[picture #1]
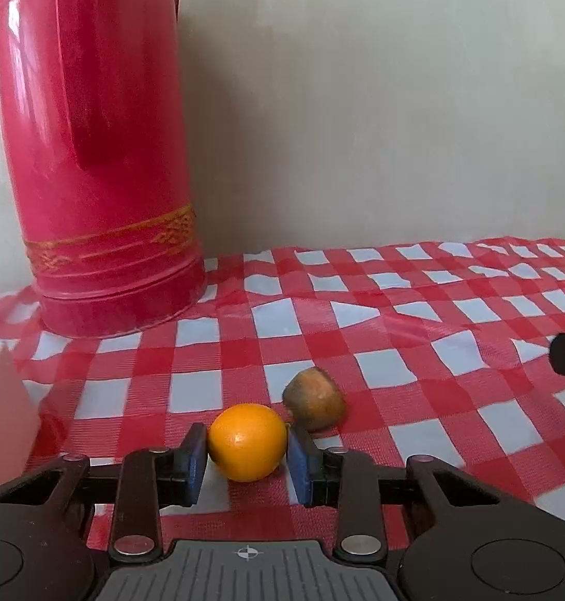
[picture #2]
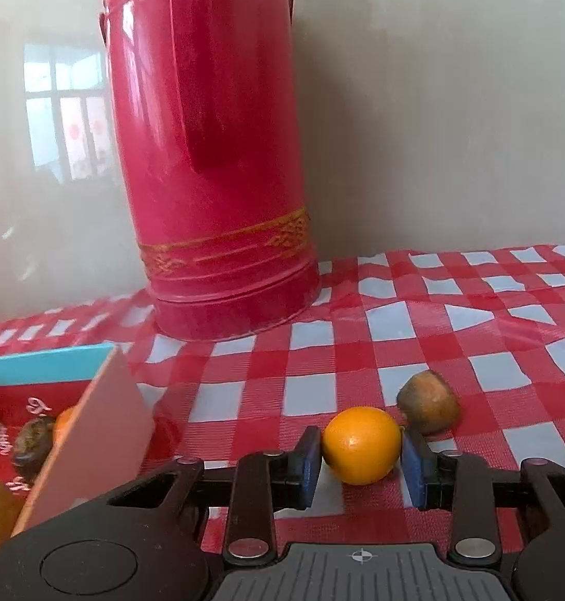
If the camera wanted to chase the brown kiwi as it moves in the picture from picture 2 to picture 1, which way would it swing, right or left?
left

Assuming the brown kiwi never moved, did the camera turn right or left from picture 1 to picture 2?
left

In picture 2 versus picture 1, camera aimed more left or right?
left

